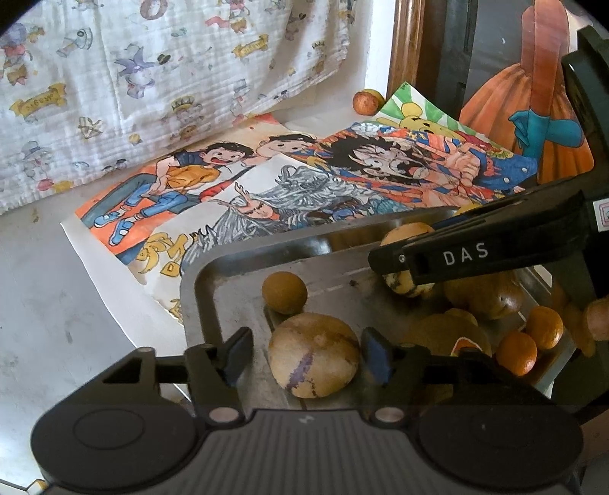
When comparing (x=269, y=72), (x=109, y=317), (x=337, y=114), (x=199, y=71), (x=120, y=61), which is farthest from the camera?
(x=337, y=114)

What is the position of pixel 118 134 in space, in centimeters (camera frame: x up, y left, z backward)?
(15.9, 23.1, -26.3)

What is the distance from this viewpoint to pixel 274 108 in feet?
1.557

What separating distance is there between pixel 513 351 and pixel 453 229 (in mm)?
115

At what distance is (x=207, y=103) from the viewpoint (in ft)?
1.111

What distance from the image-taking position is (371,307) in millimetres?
197

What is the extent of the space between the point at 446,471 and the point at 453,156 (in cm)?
49.7

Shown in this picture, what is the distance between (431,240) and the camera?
0.376 ft

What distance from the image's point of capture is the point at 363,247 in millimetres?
237

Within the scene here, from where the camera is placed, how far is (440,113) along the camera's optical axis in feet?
1.965

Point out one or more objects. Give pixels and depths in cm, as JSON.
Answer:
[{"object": "purple-streaked melon", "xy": [314, 360], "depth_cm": 13.0}]

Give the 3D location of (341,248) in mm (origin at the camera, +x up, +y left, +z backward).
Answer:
(14, -30, -236)

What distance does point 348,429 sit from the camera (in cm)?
5.4

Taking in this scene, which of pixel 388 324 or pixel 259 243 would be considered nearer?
pixel 388 324

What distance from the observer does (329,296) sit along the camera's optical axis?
0.657ft

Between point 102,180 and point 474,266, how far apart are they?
0.414 meters

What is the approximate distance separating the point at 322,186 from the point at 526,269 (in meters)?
0.245

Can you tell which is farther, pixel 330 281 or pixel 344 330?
pixel 330 281
